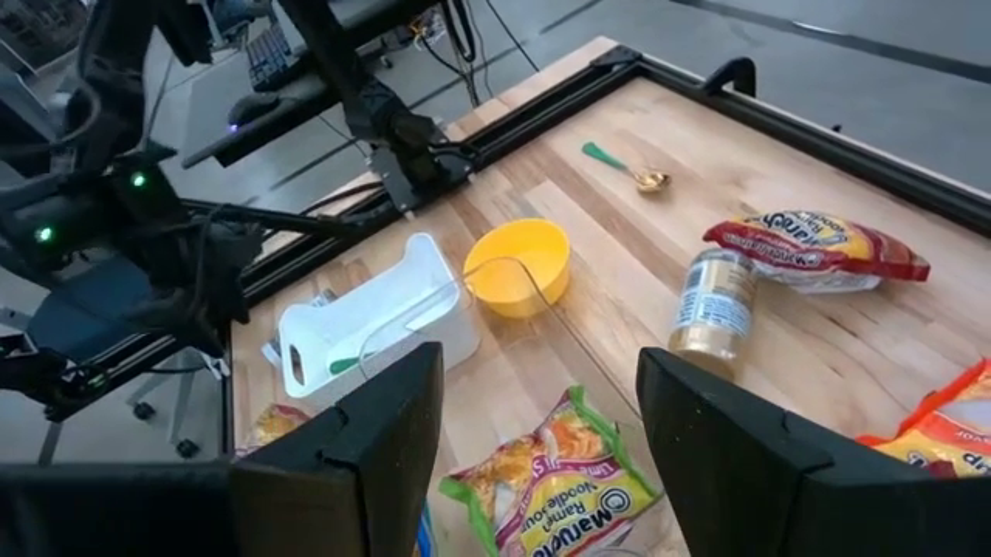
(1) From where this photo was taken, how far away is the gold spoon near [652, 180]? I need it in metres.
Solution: 0.60 metres.
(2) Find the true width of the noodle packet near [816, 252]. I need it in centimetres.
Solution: 7 centimetres.
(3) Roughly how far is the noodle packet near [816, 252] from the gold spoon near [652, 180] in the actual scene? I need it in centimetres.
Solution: 24 centimetres.
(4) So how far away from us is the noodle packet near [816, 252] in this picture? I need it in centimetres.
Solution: 39 centimetres.
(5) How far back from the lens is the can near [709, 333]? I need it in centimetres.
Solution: 40 centimetres.
